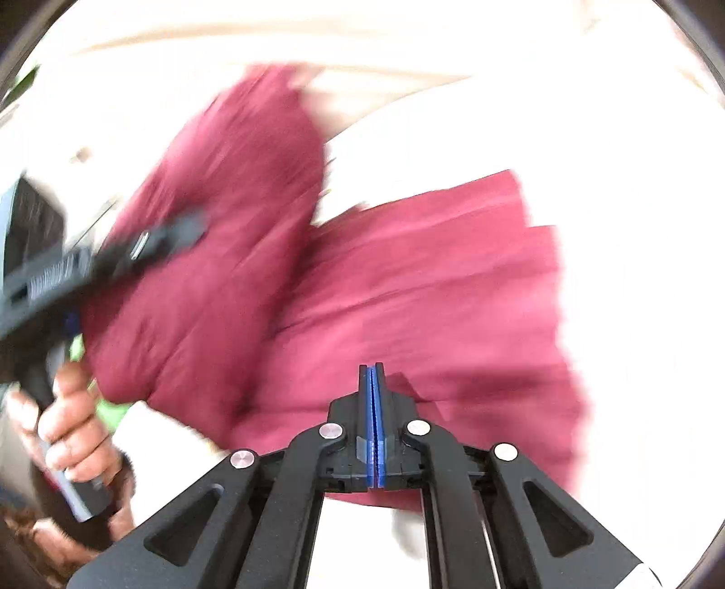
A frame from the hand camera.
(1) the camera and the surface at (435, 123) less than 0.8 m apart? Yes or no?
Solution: Yes
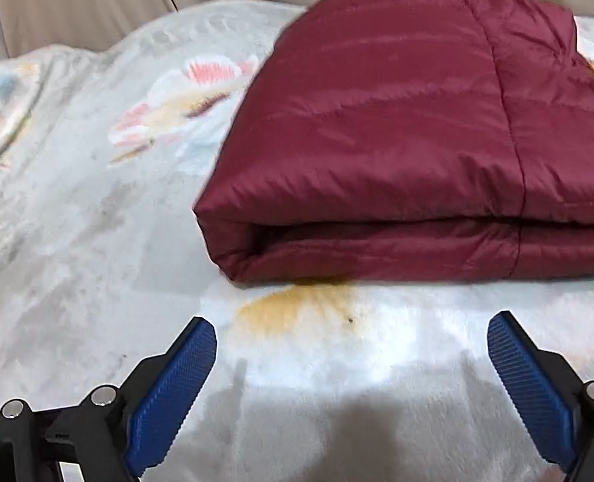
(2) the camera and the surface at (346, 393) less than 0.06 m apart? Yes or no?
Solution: No
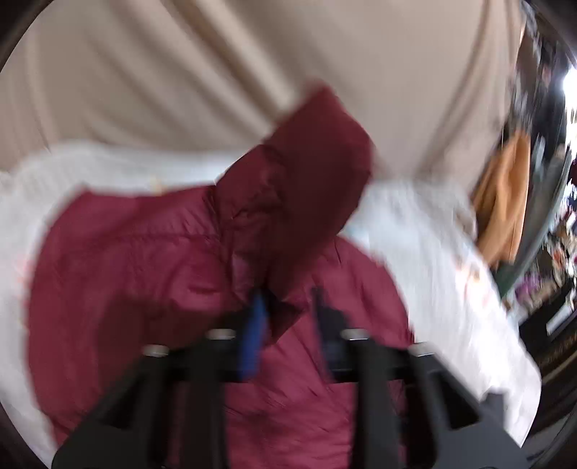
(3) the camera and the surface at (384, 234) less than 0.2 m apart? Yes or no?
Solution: No
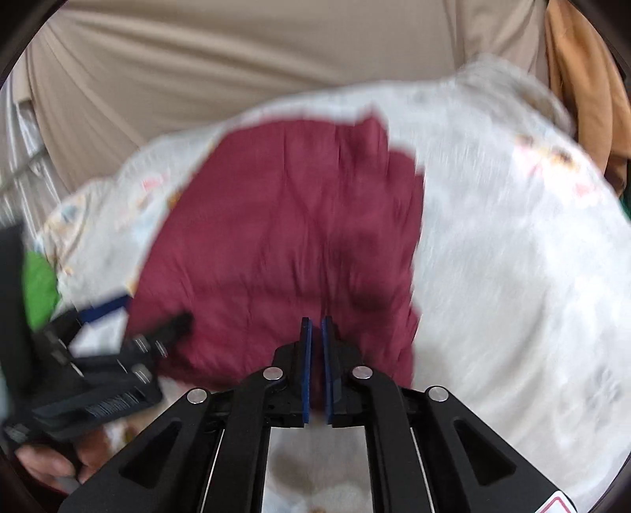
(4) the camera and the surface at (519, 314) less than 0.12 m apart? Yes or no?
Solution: No
